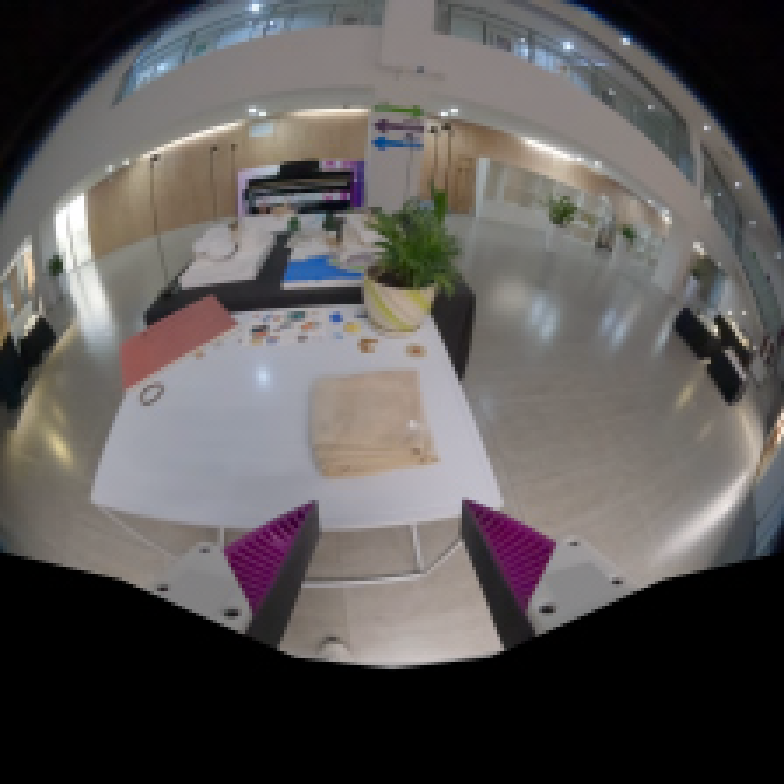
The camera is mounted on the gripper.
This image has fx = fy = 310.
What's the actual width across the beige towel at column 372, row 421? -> 19.9 cm
